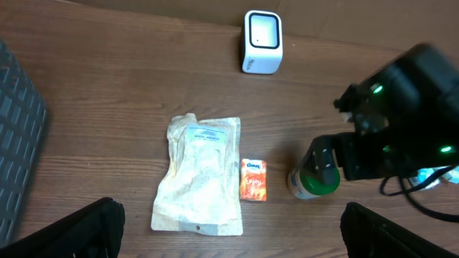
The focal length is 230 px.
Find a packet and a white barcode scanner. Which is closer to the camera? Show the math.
Packet: pixel (252, 189), depth ≈ 43.0 cm
White barcode scanner: pixel (262, 31), depth ≈ 52.7 cm
Comparison: 43.0 < 52.7
Closer: packet
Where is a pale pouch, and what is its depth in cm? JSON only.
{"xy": [196, 206], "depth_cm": 40.3}
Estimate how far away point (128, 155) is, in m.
0.437
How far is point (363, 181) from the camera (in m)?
0.512
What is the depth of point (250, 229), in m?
0.429
